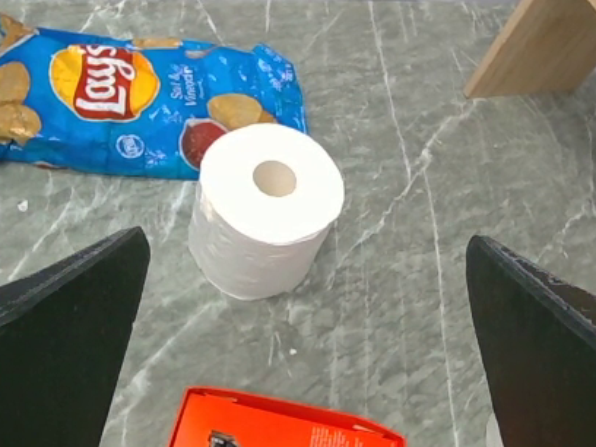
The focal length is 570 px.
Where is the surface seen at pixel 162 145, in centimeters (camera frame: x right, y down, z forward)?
(-12.3, -7.2, 52.7)

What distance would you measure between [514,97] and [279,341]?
0.476m

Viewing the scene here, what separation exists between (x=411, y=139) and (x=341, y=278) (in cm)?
20.8

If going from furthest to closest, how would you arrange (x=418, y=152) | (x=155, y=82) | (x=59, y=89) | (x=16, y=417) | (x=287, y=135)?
(x=418, y=152) → (x=155, y=82) → (x=59, y=89) → (x=287, y=135) → (x=16, y=417)

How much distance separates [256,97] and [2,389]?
0.519m

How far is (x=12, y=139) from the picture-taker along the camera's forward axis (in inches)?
19.02

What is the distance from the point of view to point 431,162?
63.4cm

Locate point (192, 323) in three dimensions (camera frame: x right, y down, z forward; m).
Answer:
(-0.085, 0.080, 0.474)

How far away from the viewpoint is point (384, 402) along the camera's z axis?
47.7cm

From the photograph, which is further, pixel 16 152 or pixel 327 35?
pixel 327 35

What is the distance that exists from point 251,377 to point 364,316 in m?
0.115

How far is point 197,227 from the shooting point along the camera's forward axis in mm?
458

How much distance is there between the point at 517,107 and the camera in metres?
0.726

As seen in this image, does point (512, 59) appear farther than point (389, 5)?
No

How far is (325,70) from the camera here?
2.203 feet

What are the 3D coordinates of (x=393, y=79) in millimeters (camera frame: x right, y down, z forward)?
(119, -178, 694)

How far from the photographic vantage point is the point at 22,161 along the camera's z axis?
507 mm

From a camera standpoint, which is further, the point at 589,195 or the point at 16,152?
the point at 589,195

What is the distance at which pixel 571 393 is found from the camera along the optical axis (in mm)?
86

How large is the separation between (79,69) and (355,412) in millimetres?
390

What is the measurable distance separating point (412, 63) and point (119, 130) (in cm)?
39.2

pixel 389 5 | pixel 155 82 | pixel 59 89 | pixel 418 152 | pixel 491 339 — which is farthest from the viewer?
pixel 389 5

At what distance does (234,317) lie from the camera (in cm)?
48.5
